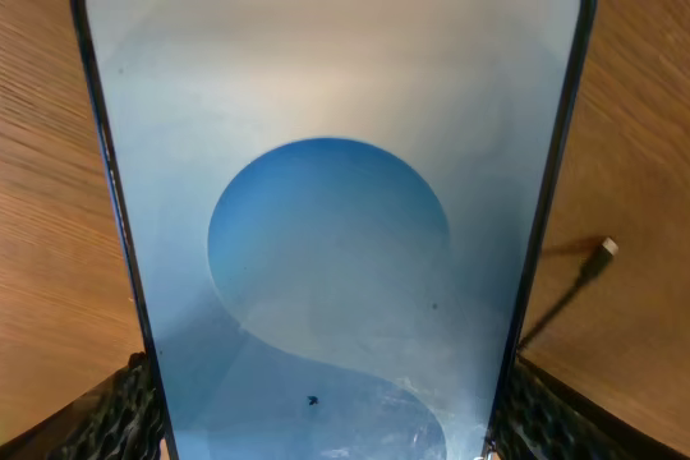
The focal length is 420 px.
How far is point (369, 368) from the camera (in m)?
0.09
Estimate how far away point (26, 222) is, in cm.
19.8
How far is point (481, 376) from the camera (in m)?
0.09
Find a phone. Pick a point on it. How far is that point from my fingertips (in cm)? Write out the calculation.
Where the fingertips would meet: pixel (328, 377), depth ≈ 9.5 cm
Phone: pixel (334, 132), depth ≈ 6.9 cm
Ahead = object depth - fingertip depth = 6.9 - 9.5 = -2.6 cm
Right of the fingertips ≈ 0.1 cm
Down from the fingertips ≈ -5.0 cm
Distance = √(ahead² + right² + down²) = √((-2.6)² + 0.1² + (-5.0)²) = 5.6 cm
